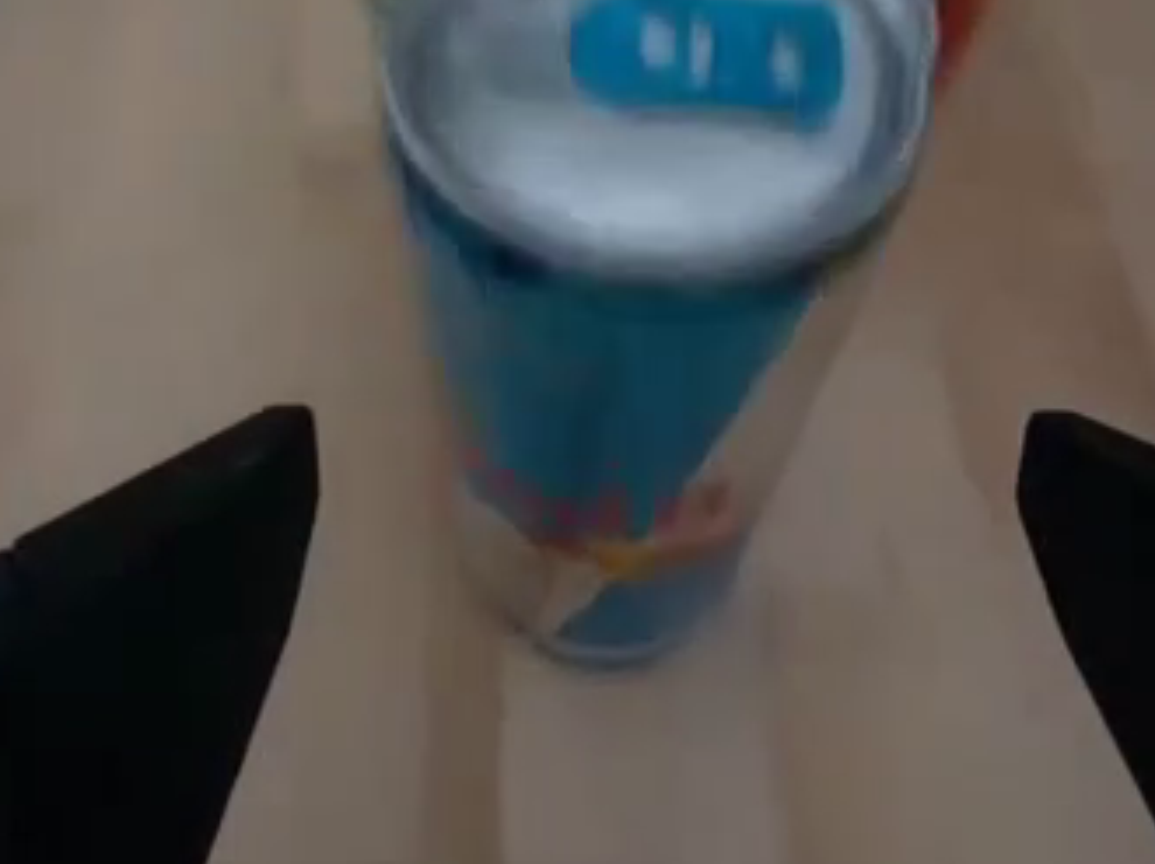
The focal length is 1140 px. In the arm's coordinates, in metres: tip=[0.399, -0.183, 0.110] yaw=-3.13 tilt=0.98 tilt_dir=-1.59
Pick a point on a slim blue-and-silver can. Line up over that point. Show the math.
Slim blue-and-silver can: pixel (659, 295)
Where the gripper would land: (615, 749)
Gap right in the picture ≈ -0.004 m
Gap up in the picture ≈ 0.007 m
Picture right, in the arm's axes = (cos(yaw), sin(yaw)) = (cos(-3.13), sin(-3.13)) = (-1.000, -0.012)
Picture up, in the arm's axes = (-sin(yaw), cos(yaw)) = (0.012, -1.000)
Move = gap right · picture right + gap up · picture up = -0.004 · (-1.000, -0.012) + 0.007 · (0.012, -1.000) = (0.004, -0.007) m
Target = tip + move = (0.399, -0.183) + (0.004, -0.007) = (0.403, -0.190) m
Distance to move = √(0.004² + (-0.007)²) = 0.008 m
Already lined up (within 0.02 m)? 0.008 < 0.02, so yes
